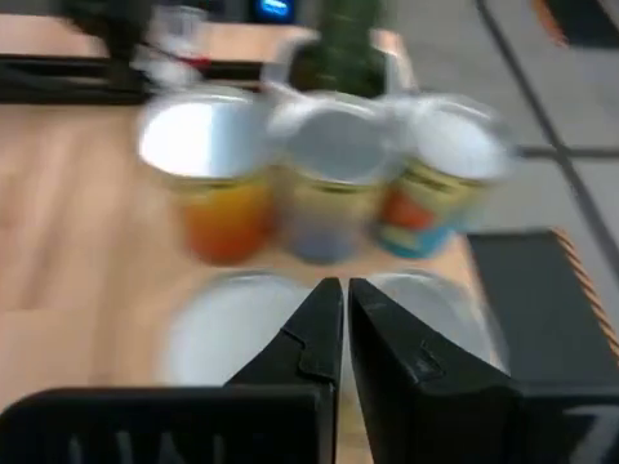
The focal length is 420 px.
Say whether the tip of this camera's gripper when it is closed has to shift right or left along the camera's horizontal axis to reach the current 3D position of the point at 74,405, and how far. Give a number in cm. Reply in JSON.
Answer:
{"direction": "left", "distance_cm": 3.1}

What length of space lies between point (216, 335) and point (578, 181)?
6.137 feet

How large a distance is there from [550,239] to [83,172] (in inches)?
58.90

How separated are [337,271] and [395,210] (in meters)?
0.06

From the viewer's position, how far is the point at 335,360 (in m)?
0.07

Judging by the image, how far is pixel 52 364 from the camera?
1.259ft

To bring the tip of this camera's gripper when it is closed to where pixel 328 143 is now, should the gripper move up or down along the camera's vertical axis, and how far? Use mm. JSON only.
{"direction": "up", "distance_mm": 67}

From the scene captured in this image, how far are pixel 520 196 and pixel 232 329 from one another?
1.64m

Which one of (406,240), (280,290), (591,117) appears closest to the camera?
(280,290)

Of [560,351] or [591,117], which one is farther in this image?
[591,117]

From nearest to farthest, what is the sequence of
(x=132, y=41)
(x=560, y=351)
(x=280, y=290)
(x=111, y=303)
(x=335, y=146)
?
(x=280, y=290), (x=335, y=146), (x=111, y=303), (x=132, y=41), (x=560, y=351)

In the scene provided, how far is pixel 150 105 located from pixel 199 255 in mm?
370

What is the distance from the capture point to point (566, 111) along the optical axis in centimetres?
188.2

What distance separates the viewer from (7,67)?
1.714ft

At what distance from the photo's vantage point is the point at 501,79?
197.0cm

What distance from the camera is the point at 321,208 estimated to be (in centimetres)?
23.6

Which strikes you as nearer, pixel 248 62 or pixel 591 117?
pixel 248 62

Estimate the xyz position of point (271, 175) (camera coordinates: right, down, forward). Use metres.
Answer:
(-0.021, -0.031, 0.233)

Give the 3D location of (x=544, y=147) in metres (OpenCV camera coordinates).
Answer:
(0.981, -0.352, 1.741)

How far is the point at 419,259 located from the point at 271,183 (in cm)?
13.1

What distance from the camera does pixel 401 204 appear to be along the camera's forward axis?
0.26 metres

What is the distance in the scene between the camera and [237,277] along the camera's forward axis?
0.18 meters

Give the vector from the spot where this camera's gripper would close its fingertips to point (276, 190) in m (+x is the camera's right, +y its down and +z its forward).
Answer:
(-0.030, -0.043, 0.137)

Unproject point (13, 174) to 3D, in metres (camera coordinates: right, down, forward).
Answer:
(-0.343, -0.067, 0.487)

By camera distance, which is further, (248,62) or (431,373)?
(248,62)

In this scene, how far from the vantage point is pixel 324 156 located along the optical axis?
226 millimetres

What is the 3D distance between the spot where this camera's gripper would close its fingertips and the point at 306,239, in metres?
0.16
